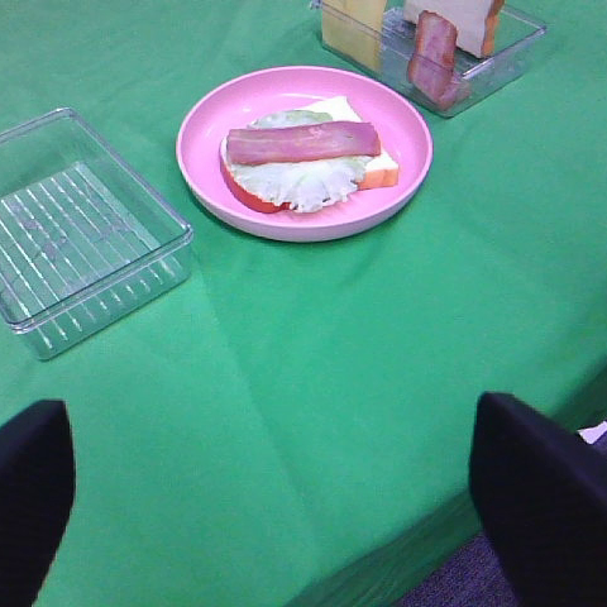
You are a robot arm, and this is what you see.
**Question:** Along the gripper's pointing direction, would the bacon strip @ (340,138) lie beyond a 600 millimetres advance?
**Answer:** No.

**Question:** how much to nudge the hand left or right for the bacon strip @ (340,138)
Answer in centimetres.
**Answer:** Right 6.5 centimetres.

